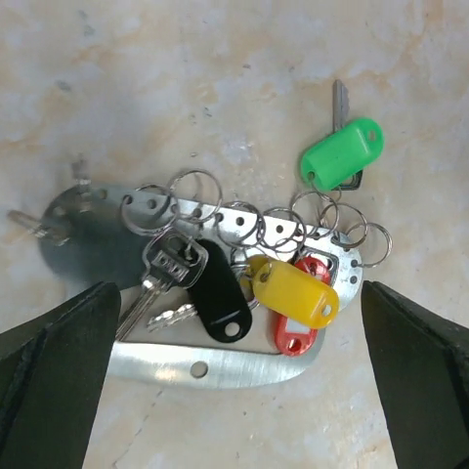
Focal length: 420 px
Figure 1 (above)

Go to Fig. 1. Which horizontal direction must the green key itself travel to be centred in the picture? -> left
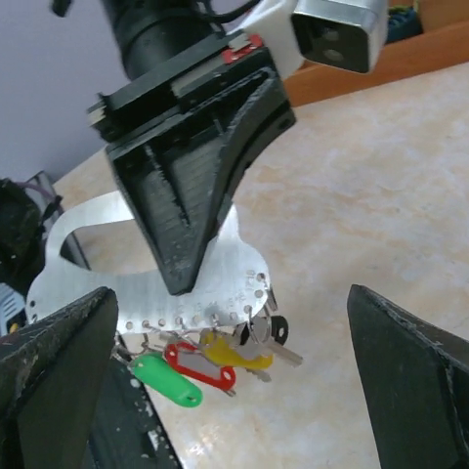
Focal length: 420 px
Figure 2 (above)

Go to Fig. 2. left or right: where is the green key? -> left
